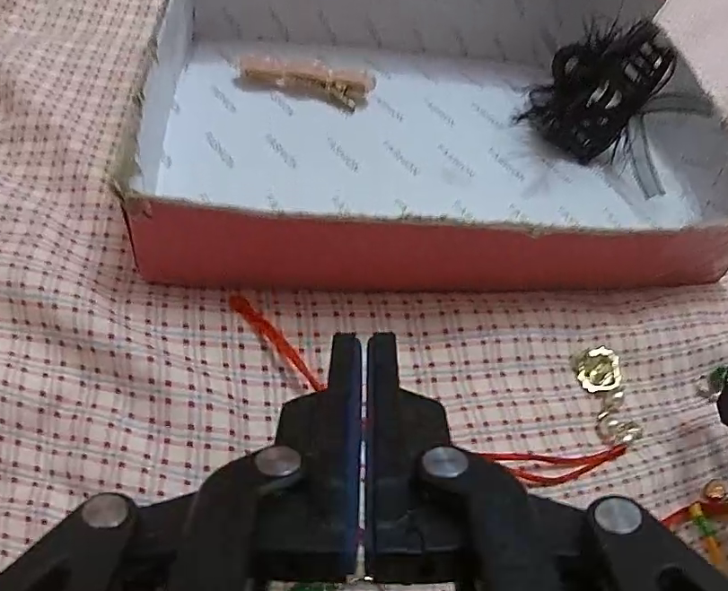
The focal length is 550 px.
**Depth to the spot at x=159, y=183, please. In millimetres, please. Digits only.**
209

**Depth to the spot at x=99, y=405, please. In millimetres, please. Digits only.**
155

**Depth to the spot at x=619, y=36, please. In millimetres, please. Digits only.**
229

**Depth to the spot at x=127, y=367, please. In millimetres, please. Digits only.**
162

